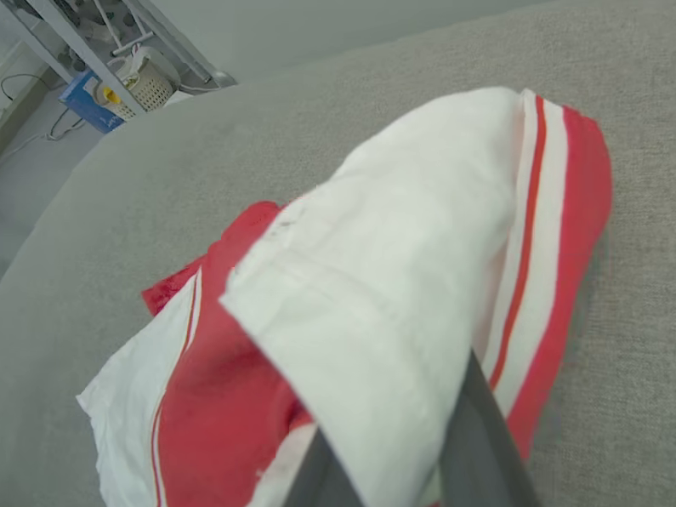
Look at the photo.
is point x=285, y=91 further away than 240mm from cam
Yes.
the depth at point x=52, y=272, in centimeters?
I'd say 44.2cm.
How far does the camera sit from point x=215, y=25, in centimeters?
Depth: 68.0cm.
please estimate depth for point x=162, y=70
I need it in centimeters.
I'd estimate 144.6cm.
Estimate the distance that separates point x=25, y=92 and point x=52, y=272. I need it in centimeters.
It comes to 265.9cm.
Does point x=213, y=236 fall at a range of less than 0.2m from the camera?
No.
